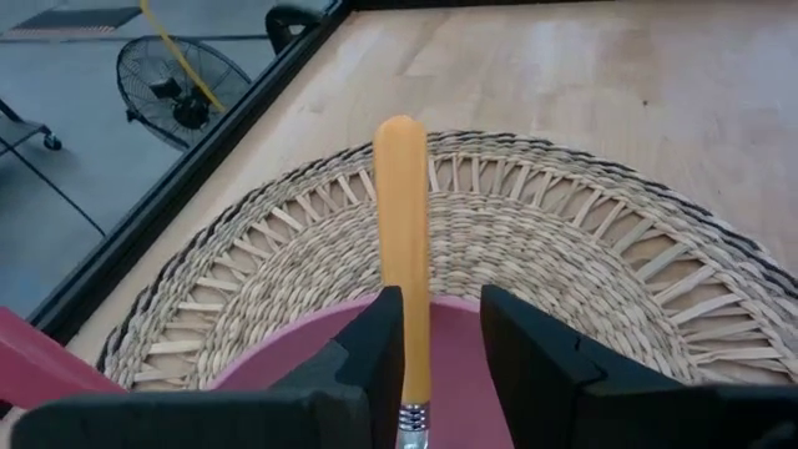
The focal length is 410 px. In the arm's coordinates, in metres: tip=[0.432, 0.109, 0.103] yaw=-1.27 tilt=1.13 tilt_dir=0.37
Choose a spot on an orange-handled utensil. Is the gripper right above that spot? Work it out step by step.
Orange-handled utensil: pixel (402, 270)
Spot straight below the gripper: (451, 370)
Gap right in the image ≈ -0.010 m
Gap up in the image ≈ 0.011 m
Image right, in the arm's axes = (cos(yaw), sin(yaw)) = (cos(-1.27), sin(-1.27)) = (0.296, -0.955)
Image up, in the arm's axes = (-sin(yaw), cos(yaw)) = (0.955, 0.296)
Move = gap right * image right + gap up * image up = -0.010 * (0.296, -0.955) + 0.011 * (0.955, 0.296) = (0.008, 0.013) m
New position = tip + move = (0.432, 0.109) + (0.008, 0.013) = (0.440, 0.122) m
Length of the move = sqrt(0.008^2 + 0.013^2) = 0.015 m
Lined up (within 0.02 m)? 0.015 < 0.02, so yes
